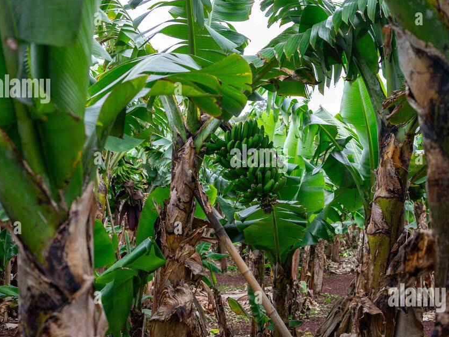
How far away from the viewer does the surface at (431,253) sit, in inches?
65in
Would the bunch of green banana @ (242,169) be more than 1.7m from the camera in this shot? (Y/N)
Y
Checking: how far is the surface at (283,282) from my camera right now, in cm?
439cm
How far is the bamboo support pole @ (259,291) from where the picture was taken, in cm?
278cm
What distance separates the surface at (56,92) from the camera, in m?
1.71m
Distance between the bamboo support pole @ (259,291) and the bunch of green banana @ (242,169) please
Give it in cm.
92cm
